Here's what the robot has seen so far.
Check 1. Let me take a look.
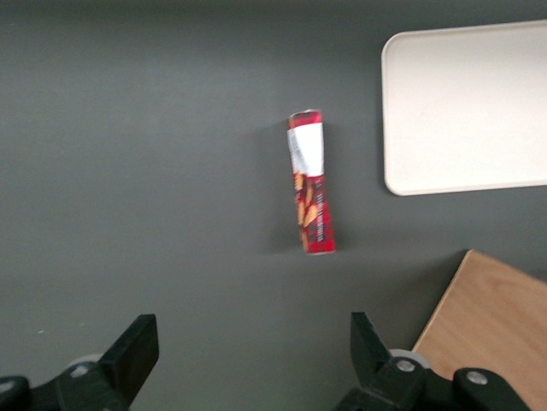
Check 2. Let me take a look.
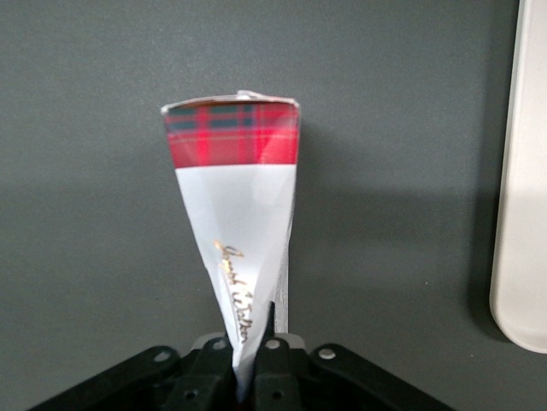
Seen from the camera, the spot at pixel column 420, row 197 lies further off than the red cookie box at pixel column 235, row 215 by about 90 mm.
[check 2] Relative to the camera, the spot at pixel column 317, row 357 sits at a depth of 107 mm.
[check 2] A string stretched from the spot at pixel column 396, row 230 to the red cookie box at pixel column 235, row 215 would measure 130 mm.
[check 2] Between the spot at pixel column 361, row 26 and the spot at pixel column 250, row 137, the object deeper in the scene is the spot at pixel column 361, row 26.
